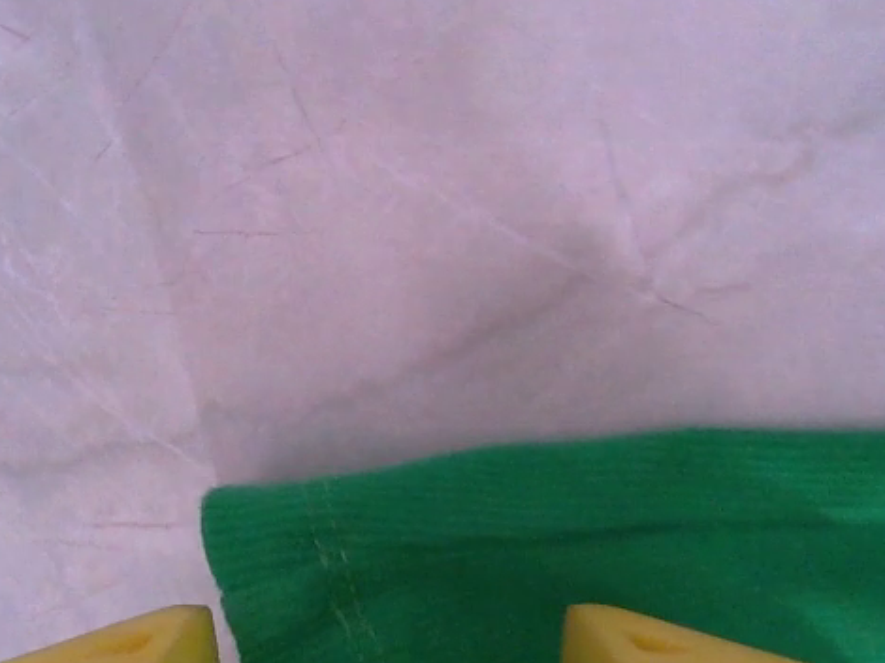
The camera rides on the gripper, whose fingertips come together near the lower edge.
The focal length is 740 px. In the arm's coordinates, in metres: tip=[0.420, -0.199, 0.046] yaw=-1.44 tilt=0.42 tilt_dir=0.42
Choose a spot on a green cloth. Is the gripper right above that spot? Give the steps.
Green cloth: at (396, 598)
Where the gripper would land: (392, 631)
Offset right in the image ≈ 0.000 m
Offset up in the image ≈ 0.003 m
Image right, in the arm's axes = (cos(yaw), sin(yaw)) = (cos(-1.44), sin(-1.44)) = (0.130, -0.991)
Image up, in the arm's axes = (-sin(yaw), cos(yaw)) = (0.991, 0.130)
Move = offset right × image right + offset up × image up = 0.000 × (0.130, -0.991) + 0.003 × (0.991, 0.130) = (0.003, 0.000) m
New position = tip + move = (0.420, -0.199) + (0.003, 0.000) = (0.423, -0.199) m
Distance to move = √(0.003² + 0.000²) = 0.003 m
Lined up (within 0.02 m)? 0.003 < 0.02, so yes
